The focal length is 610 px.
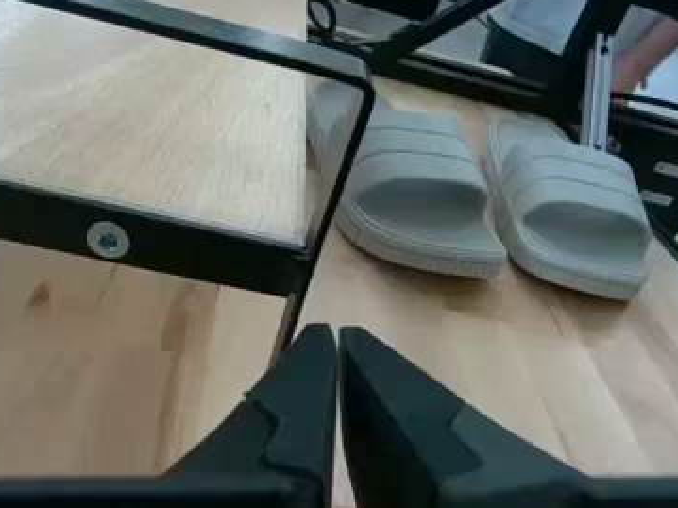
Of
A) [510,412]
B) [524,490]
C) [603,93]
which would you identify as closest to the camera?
[524,490]

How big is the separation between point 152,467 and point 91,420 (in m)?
0.03

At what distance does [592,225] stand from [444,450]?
14.50 inches

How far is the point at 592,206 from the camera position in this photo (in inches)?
15.80

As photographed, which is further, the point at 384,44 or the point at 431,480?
the point at 384,44

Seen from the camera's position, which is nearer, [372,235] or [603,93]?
[372,235]

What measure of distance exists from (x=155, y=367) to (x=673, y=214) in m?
0.78

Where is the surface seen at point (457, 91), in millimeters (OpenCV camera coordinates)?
(146, -203, 778)

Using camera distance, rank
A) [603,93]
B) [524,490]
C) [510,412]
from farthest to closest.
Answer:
[603,93], [510,412], [524,490]

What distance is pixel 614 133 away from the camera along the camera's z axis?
0.76 meters

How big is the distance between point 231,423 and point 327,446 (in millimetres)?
11

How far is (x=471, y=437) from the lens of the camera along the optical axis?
0.07 m

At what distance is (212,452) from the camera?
6.2 cm

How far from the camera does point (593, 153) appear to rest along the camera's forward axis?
0.46 metres

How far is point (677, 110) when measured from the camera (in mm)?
800

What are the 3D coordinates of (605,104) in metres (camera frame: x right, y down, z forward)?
(0.293, -0.166, 0.704)

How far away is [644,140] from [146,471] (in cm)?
74.4

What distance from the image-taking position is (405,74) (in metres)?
0.77

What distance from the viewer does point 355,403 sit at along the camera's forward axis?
3.45 inches

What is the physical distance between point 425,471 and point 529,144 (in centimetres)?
41.9

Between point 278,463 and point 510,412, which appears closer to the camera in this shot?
point 278,463

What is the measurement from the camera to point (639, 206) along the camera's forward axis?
1.360ft

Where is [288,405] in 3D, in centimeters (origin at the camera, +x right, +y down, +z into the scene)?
(-0.6, 1.8, 7.3)
